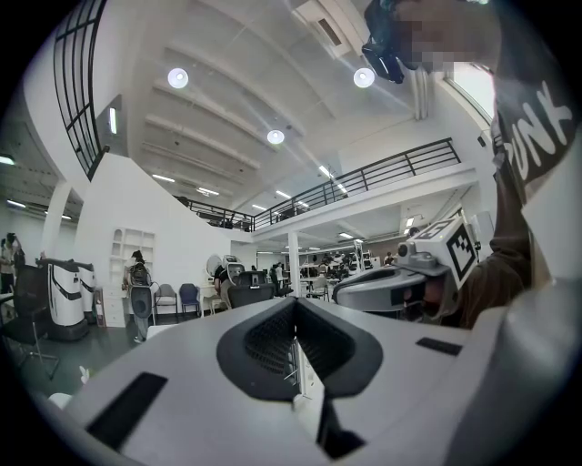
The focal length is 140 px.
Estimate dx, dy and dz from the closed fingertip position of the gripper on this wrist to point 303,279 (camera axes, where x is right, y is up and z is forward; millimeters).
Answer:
(327, -1352, 3782)

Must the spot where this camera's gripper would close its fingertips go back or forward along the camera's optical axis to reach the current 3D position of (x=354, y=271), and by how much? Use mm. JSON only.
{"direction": "forward", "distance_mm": 3221}

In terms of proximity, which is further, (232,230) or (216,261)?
(232,230)

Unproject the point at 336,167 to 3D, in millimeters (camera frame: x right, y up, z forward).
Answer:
(1666, 2378, 4676)

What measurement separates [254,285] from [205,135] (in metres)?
4.92

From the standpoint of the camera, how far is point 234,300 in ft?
3.93

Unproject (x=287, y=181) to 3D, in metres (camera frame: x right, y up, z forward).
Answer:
(-0.163, 2.048, 5.358)

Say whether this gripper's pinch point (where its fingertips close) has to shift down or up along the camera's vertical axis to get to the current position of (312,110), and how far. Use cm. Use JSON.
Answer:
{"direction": "up", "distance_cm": 358.9}

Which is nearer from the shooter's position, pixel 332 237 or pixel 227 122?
pixel 227 122

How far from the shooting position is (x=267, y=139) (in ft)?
12.95

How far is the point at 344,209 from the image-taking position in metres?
3.46

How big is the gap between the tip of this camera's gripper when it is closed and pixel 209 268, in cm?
370.7

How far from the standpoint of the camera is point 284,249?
6.06 meters

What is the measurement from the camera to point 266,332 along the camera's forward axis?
7.2 centimetres

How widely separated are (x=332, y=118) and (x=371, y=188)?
2.48 meters

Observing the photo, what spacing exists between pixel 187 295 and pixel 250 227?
366.4 cm

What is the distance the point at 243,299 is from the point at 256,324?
1426mm

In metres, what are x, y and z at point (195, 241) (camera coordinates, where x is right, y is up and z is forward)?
(-2.366, -0.234, 2.951)

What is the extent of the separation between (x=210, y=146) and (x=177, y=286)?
4282 mm

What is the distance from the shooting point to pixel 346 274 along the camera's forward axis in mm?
3445

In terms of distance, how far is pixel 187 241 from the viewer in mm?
2793

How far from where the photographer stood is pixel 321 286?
3510mm

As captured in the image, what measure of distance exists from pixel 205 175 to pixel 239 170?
1.55 metres

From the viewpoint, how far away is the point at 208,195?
5.92 metres

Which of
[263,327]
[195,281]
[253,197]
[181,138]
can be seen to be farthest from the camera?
[253,197]

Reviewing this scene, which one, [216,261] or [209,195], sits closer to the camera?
[216,261]

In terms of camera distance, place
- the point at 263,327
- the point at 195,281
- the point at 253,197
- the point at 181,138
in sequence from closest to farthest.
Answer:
1. the point at 263,327
2. the point at 195,281
3. the point at 181,138
4. the point at 253,197
